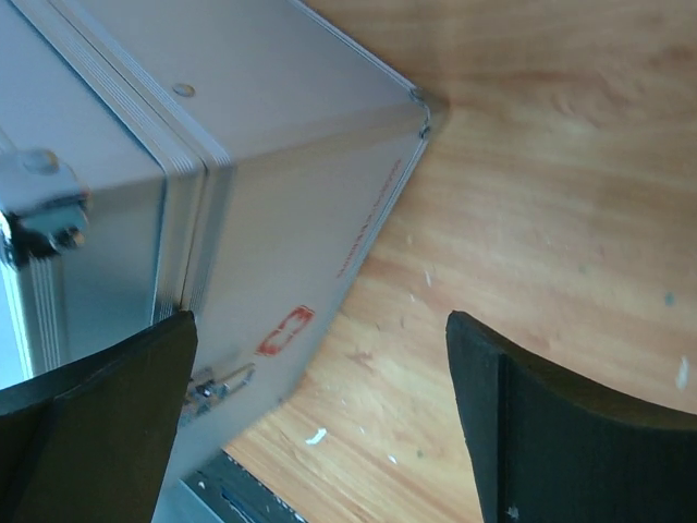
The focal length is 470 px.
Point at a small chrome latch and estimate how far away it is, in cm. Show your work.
Pixel: (29, 206)
Edge pixels: (24, 151), (34, 258)
Size in pixels = sqrt((34 - 24)**2 + (258 - 151)**2) = 107 px
Actual size ~ 2.3 cm
Distance from the camera = focal length * actual size / size in pixels = 470 * 2.3 / 107 = 10.1 cm
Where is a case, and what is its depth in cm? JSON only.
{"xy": [151, 153], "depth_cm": 11.4}
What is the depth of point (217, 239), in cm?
14.0
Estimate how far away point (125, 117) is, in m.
0.119
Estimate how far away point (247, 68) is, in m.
0.160
